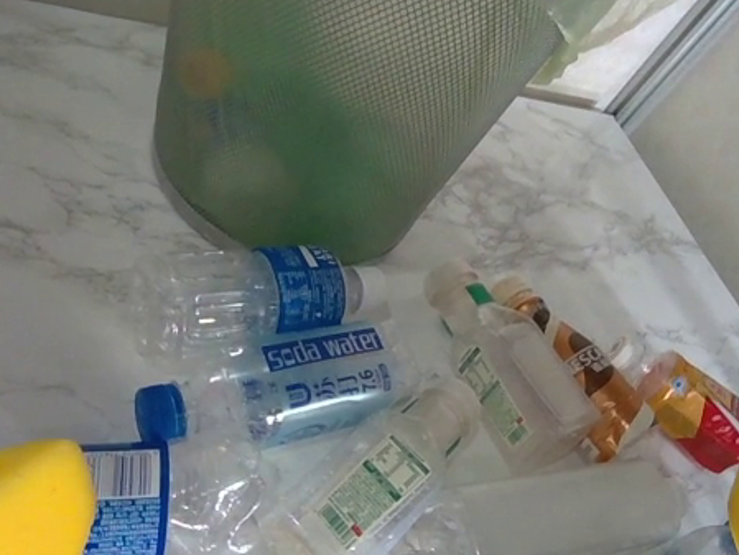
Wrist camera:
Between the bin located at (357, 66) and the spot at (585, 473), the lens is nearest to the bin located at (357, 66).
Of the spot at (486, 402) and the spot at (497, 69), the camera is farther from the spot at (486, 402).
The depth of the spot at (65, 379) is 36.4 centimetres.
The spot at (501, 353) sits 44.7 centimetres from the camera.
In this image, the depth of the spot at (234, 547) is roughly 30.9 centimetres.
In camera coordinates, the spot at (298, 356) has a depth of 36.7 centimetres.
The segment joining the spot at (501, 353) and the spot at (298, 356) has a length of 15.4 centimetres.
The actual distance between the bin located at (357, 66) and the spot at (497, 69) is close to 7.3 centimetres.
